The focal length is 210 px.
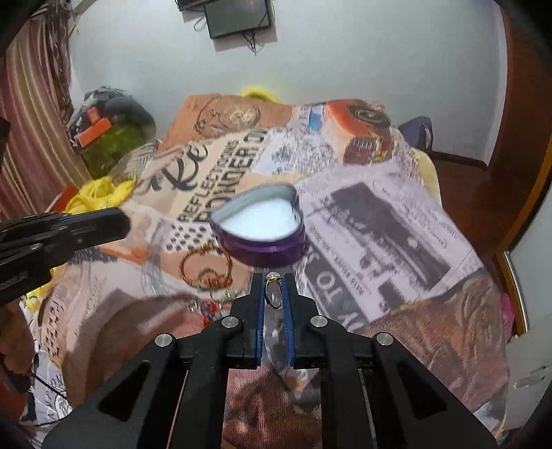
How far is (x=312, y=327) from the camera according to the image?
0.075 m

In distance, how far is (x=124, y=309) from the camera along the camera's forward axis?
0.158 meters

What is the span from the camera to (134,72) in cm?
109.0

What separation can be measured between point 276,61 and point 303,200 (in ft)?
4.258

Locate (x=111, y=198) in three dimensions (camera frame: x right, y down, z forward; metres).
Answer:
(-0.478, -0.092, 0.515)

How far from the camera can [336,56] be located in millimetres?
957

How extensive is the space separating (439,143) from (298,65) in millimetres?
1238

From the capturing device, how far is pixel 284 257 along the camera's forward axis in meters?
0.188

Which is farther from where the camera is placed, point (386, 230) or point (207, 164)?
point (207, 164)

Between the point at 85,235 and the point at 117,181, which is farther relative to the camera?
the point at 117,181

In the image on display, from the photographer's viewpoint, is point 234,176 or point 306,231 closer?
point 306,231

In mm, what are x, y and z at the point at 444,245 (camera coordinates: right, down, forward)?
(190, 18, 172)

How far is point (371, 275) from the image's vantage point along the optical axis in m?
0.164

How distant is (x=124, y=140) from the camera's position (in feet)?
4.201

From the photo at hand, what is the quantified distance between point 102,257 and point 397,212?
1.167 feet

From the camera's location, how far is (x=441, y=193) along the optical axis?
1.075 m

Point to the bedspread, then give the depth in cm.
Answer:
(379, 214), 22.0 cm

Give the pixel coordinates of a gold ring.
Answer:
(274, 293)

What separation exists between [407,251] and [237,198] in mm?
193
